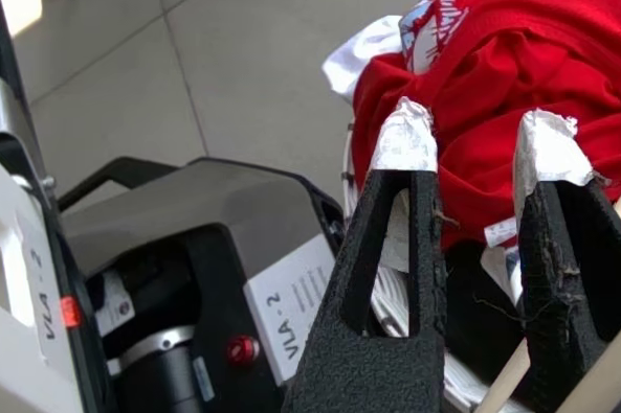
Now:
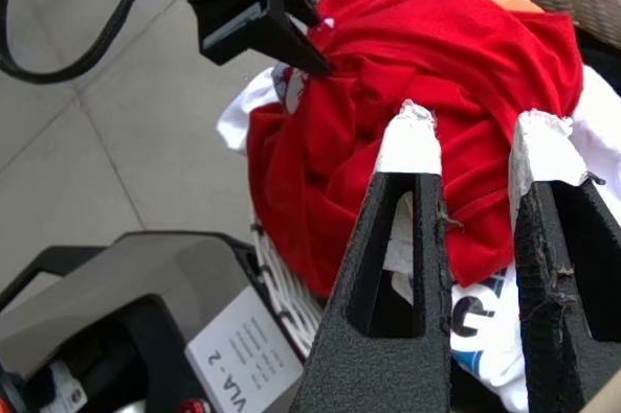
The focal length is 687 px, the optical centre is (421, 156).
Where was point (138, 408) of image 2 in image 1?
[184, 333]
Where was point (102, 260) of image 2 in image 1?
[172, 180]
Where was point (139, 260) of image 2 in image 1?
[211, 188]
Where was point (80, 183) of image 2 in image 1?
[152, 100]
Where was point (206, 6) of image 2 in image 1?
moved
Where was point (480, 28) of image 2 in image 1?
out of view
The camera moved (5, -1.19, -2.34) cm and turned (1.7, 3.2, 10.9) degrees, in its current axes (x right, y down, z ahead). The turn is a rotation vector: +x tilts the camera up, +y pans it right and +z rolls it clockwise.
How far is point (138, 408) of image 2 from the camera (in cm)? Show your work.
In image 1: (184, 333)
Lens distortion: small
Corrected for the turn = (184, 333) rotated by (-1.7, -3.2, -10.9) degrees = (179, 405)
Parallax in x = 179 − 138 = 41 px
Pixels from centre = 179 − 421 = -242 px
Depth = (focal length × move right − pixels from centre × move ahead) / parallax = (687 × 5 − (-242) × (-2.34)) / 41 = (3435 − 566.28) / 41 = 2868.72 / 41 = 70.0 cm
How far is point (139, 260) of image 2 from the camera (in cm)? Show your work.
In image 1: (211, 188)
Lens distortion: small
Corrected for the turn = (211, 188) rotated by (-1.7, -3.2, -10.9) degrees = (180, 253)
Parallax in x = 180 − 139 = 41 px
Pixels from centre = 180 − 421 = -241 px
Depth = (focal length × move right − pixels from centre × move ahead) / parallax = (687 × 5 − (-241) × (-2.34)) / 41 = (3435 − 563.94) / 41 = 2871.06 / 41 = 70.0 cm
